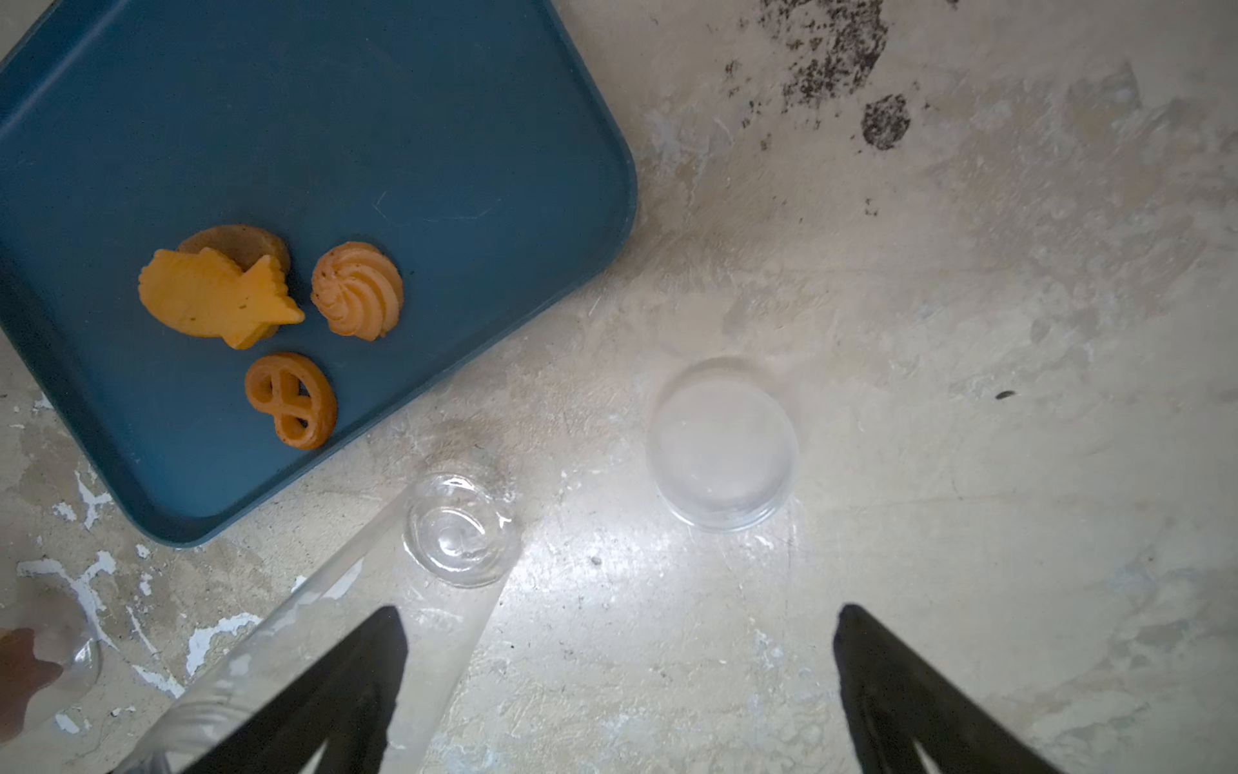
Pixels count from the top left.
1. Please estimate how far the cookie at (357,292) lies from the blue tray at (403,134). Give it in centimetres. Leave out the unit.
6.8
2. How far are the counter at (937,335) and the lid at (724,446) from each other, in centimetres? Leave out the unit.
9.7
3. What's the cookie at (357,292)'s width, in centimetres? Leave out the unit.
3.8
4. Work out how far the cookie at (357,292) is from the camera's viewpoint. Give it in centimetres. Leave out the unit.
19.1
